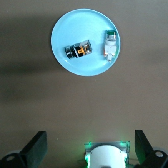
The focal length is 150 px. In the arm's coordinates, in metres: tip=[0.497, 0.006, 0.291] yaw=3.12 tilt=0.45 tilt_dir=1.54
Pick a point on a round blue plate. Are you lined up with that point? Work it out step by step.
Round blue plate: at (63, 31)
Spot straight below the gripper: (97, 45)
Error right in the picture ≈ -0.089 m
Error up in the picture ≈ 0.042 m
Picture right, in the arm's axes = (cos(yaw), sin(yaw)) = (cos(3.12), sin(3.12)) = (-1.000, 0.022)
Picture up, in the arm's axes = (-sin(yaw), cos(yaw)) = (-0.022, -1.000)
Move = error right × picture right + error up × picture up = -0.089 × (-1.000, 0.022) + 0.042 × (-0.022, -1.000) = (0.088, -0.044) m
Goal = tip + move = (0.497, 0.006) + (0.088, -0.044) = (0.585, -0.038) m
Distance to move = √(0.088² + (-0.044)²) = 0.098 m
Lined up (within 0.02 m)? 0.098 ≥ 0.02, so no
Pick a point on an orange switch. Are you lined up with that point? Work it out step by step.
Orange switch: at (78, 50)
Spot straight below the gripper: (97, 45)
Error right in the picture ≈ -0.048 m
Error up in the picture ≈ -0.002 m
Picture right, in the arm's axes = (cos(yaw), sin(yaw)) = (cos(3.12), sin(3.12)) = (-1.000, 0.022)
Picture up, in the arm's axes = (-sin(yaw), cos(yaw)) = (-0.022, -1.000)
Move = error right × picture right + error up × picture up = -0.048 × (-1.000, 0.022) + (-0.002) × (-0.022, -1.000) = (0.048, 0.001) m
Goal = tip + move = (0.497, 0.006) + (0.048, 0.001) = (0.545, 0.007) m
Distance to move = √(0.048² + 0.001²) = 0.048 m
Lined up (within 0.02 m)? 0.048 ≥ 0.02, so no
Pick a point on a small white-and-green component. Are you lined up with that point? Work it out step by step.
Small white-and-green component: at (110, 45)
Spot straight below the gripper: (97, 45)
Error right in the picture ≈ 0.035 m
Error up in the picture ≈ 0.010 m
Picture right, in the arm's axes = (cos(yaw), sin(yaw)) = (cos(3.12), sin(3.12)) = (-1.000, 0.022)
Picture up, in the arm's axes = (-sin(yaw), cos(yaw)) = (-0.022, -1.000)
Move = error right × picture right + error up × picture up = 0.035 × (-1.000, 0.022) + 0.010 × (-0.022, -1.000) = (-0.035, -0.009) m
Goal = tip + move = (0.497, 0.006) + (-0.035, -0.009) = (0.462, -0.003) m
Distance to move = √((-0.035)² + (-0.009)²) = 0.036 m
Lined up (within 0.02 m)? 0.036 ≥ 0.02, so no
